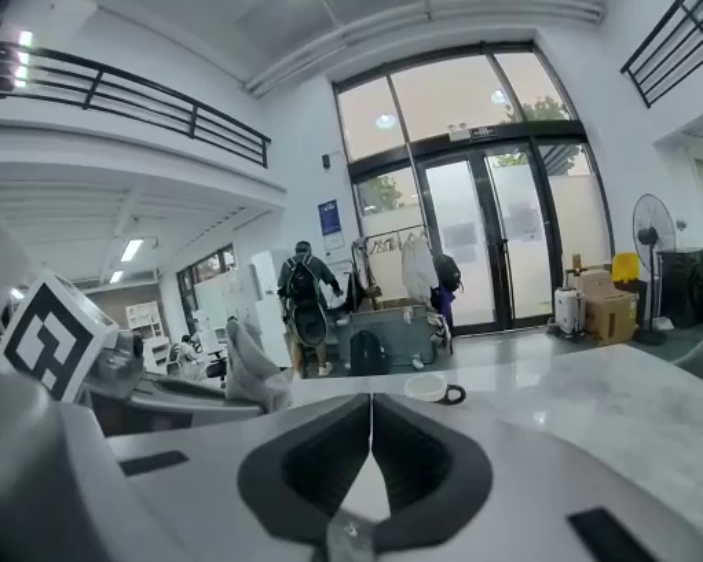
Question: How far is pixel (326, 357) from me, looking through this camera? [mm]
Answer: 2415mm

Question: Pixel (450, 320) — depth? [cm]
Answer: 248.2cm

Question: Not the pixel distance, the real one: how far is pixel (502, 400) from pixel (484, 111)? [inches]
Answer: 135.4in

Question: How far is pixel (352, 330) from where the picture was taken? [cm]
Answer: 234.5cm

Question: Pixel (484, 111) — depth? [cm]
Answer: 205.5cm

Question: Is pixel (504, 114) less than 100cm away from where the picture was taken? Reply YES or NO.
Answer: NO

